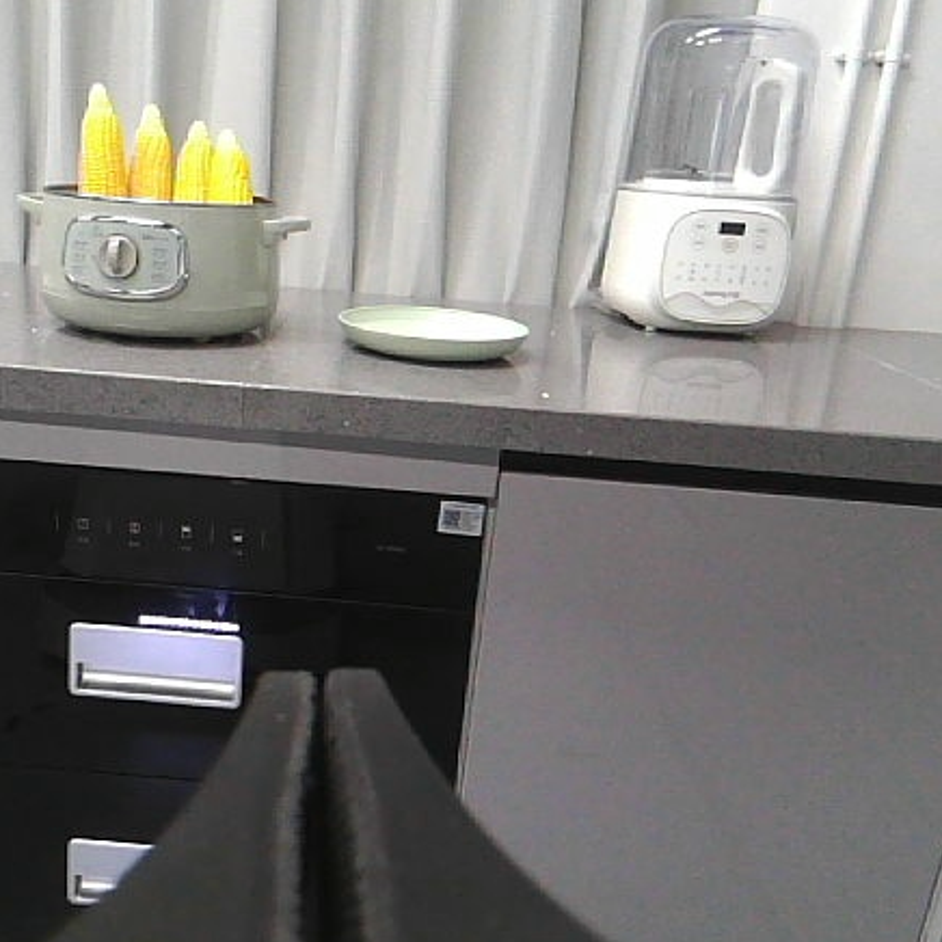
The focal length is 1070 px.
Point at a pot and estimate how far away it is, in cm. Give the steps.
Pixel: (130, 266)
Endpoints: (38, 257), (278, 271)
Span in pixels = sqrt((278 - 38)^2 + (271 - 257)^2) = 240 px
Physical span ≈ 23.8 cm
Depth = focal length * physical span / span in pixels = 1070 * 23.8 / 240 = 106.1 cm
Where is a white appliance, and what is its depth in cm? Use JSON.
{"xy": [701, 230], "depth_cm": 128.0}
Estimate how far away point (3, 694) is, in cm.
105.3
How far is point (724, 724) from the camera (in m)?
1.01
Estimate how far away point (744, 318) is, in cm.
131.3
